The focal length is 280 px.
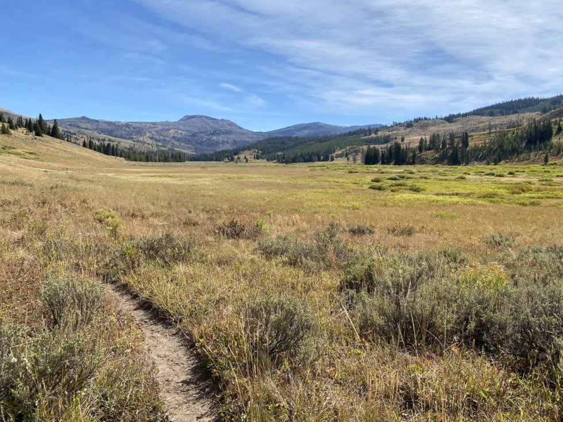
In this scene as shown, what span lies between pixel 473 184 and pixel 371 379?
163 ft

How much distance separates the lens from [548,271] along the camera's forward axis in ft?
20.3

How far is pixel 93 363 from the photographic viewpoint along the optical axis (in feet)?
9.37

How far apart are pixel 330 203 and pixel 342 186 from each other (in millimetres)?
18258

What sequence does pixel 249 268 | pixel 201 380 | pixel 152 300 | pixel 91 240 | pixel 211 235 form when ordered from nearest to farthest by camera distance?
1. pixel 201 380
2. pixel 152 300
3. pixel 249 268
4. pixel 91 240
5. pixel 211 235

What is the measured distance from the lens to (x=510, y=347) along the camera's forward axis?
360 centimetres

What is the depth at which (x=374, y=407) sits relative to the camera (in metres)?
2.61

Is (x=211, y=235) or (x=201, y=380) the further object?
(x=211, y=235)

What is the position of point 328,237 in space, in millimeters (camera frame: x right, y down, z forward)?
(1625, 906, 9750)

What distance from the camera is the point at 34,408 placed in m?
2.44

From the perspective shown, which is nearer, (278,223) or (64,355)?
(64,355)

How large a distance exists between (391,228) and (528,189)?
32.9 metres

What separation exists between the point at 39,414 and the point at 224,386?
5.40 feet

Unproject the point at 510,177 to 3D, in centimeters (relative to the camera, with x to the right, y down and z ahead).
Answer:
(4761, -693, 5912)

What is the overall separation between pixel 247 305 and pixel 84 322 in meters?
2.21

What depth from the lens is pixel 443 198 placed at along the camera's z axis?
27703mm

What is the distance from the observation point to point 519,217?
17203 millimetres

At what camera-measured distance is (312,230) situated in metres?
12.9

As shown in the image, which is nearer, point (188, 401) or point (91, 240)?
point (188, 401)

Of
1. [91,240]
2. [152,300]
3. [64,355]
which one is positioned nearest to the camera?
[64,355]

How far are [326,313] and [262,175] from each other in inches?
2712

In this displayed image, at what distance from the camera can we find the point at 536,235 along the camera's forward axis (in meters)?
12.2

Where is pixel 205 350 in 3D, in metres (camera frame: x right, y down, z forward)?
(-1.00, 1.83, 3.73)
